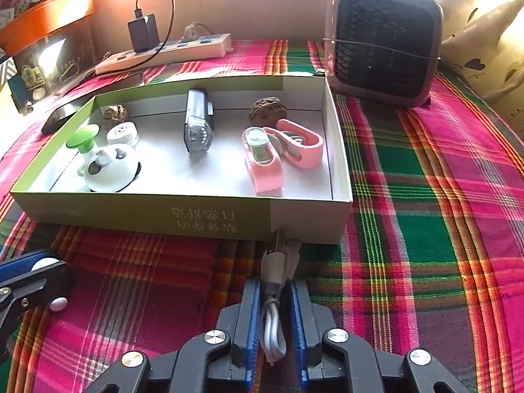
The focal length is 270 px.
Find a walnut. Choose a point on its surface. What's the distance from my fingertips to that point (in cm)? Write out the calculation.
Where the fingertips would meet: at (274, 291), depth: about 12.9 cm
Walnut: at (267, 110), depth: about 19.6 cm
Forward = object depth - fingertip depth = 19.6 - 12.9 = 6.7 cm
Right of the fingertips: about -0.4 cm
Down from the fingertips: about -11.9 cm
Total distance = sqrt(forward^2 + right^2 + down^2) = sqrt(6.7^2 + (-0.4)^2 + (-11.9)^2) = 13.7 cm
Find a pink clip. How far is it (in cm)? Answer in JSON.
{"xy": [304, 155], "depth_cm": 17.3}
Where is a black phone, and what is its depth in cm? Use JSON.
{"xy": [66, 110], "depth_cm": 27.2}
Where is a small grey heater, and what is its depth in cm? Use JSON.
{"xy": [384, 27], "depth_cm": 18.7}
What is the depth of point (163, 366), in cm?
6.7
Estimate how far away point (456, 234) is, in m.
0.147
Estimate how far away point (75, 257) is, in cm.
14.1
